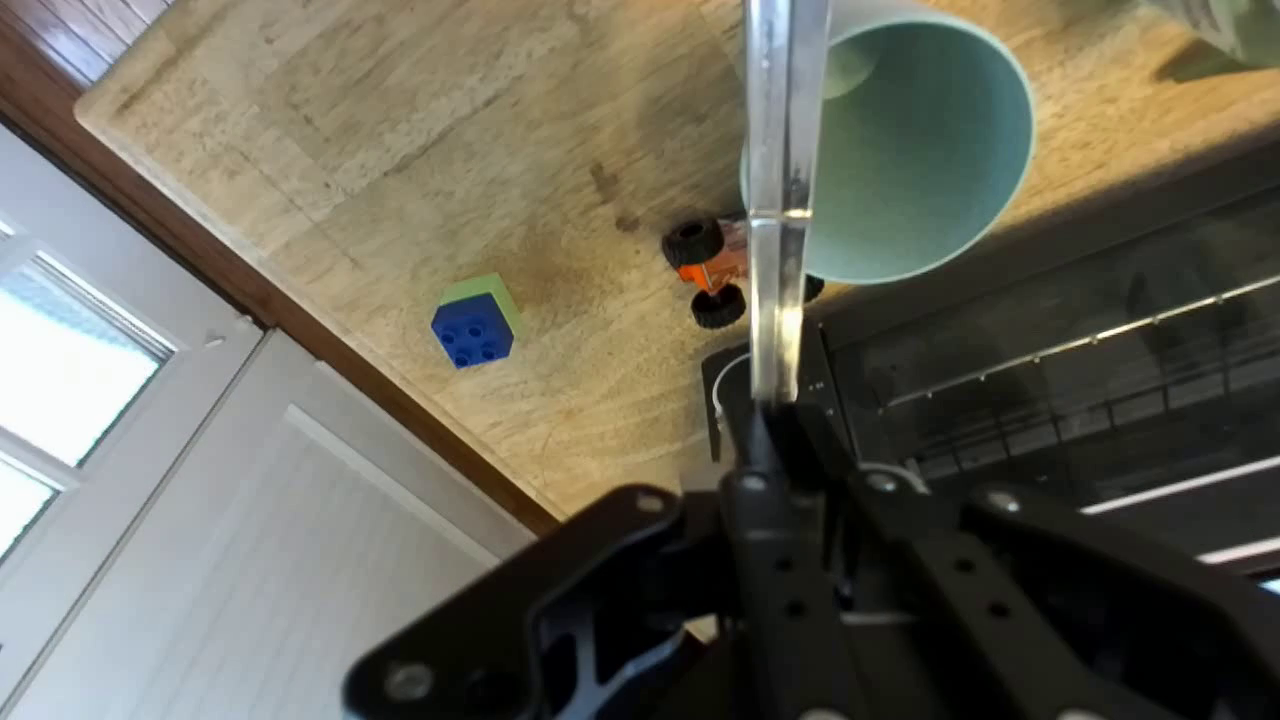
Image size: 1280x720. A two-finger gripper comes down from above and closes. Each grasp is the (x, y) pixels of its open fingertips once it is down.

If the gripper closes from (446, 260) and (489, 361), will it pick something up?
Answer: Yes

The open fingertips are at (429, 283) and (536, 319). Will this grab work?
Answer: Yes

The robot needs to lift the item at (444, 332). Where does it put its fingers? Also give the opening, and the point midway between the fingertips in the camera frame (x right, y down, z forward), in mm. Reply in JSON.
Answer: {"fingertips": [[415, 314], [542, 300]], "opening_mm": 78, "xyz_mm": [-97, -33, 425]}

